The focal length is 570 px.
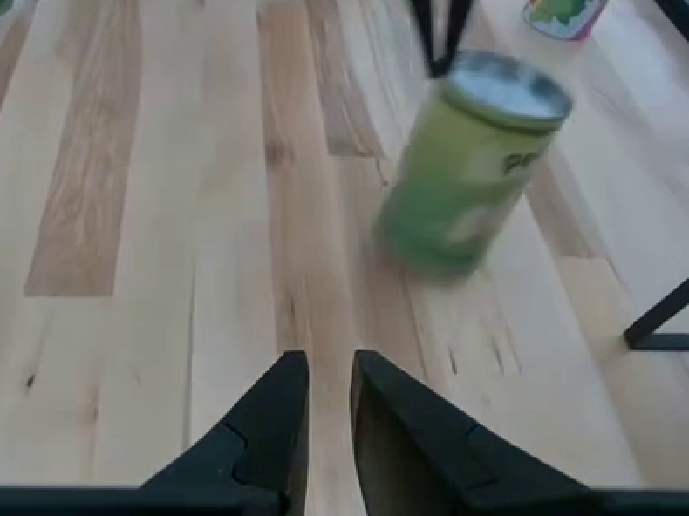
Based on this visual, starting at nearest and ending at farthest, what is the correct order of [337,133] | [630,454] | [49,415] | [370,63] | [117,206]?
[49,415] < [630,454] < [117,206] < [337,133] < [370,63]

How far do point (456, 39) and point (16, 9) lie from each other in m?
0.368

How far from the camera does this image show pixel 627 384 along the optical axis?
12.71 inches

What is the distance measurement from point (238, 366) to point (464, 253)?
14.4 centimetres

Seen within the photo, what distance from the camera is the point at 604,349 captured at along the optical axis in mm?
334

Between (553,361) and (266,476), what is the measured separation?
292 mm

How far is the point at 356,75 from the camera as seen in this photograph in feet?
1.493

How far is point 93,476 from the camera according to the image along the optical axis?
0.777ft

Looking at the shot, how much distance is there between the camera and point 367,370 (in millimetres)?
94

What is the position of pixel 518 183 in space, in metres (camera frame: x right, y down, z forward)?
(0.087, -0.037, 0.301)

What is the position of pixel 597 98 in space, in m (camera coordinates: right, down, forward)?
(0.203, -0.129, 0.490)

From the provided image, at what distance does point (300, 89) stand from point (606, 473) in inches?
12.51

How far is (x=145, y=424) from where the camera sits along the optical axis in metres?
0.256

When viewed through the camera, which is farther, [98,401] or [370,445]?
[98,401]

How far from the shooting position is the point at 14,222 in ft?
1.019

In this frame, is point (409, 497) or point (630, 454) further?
point (630, 454)

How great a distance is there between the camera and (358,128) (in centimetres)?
41.6

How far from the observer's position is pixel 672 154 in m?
0.460

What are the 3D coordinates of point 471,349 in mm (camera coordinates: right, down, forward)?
(68, 50, 318)

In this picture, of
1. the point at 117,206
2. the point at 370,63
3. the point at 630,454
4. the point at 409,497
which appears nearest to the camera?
the point at 409,497

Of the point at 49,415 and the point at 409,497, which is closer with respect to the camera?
the point at 409,497

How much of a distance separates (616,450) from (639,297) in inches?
4.25

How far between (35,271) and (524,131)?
0.260 metres
